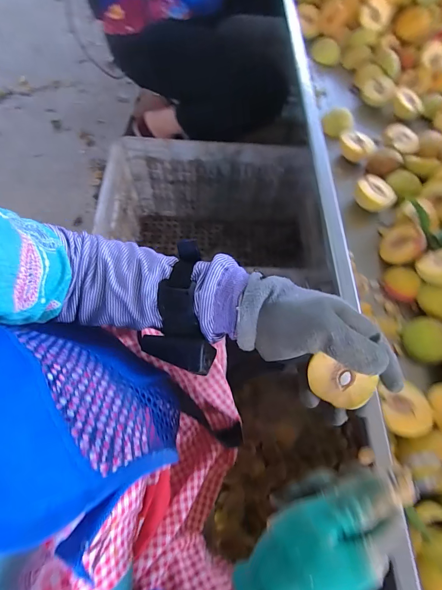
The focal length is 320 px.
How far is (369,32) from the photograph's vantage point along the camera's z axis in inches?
28.40

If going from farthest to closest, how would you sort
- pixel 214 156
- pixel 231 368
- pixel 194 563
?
pixel 214 156
pixel 231 368
pixel 194 563

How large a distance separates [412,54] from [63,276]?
867mm

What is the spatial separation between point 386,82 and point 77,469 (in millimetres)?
811

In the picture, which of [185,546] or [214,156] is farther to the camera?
[214,156]

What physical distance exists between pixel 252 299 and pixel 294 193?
29.42 inches

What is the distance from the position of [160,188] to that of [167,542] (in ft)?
2.642

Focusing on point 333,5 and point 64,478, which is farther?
point 333,5

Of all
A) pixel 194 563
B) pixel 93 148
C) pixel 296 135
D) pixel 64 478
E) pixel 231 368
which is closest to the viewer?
pixel 64 478

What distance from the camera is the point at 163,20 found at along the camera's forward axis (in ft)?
2.648

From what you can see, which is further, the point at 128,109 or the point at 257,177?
the point at 128,109

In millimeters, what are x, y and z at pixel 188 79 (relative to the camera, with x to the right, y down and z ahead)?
(-90, -596, 896)

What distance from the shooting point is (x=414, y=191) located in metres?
0.537

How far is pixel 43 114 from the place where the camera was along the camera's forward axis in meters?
1.190

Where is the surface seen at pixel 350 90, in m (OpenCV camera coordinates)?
(0.275, -0.434, 0.688)

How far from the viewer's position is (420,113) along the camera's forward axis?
0.646 metres

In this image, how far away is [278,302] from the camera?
268mm

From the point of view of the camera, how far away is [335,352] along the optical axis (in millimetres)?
255

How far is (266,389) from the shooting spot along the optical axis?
2.118ft

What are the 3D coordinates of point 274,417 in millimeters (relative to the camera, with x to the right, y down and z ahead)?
(100, 229, 605)

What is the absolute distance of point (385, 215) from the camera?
1.761 feet

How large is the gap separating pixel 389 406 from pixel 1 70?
1.889 metres

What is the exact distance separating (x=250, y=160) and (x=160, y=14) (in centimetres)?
42.9
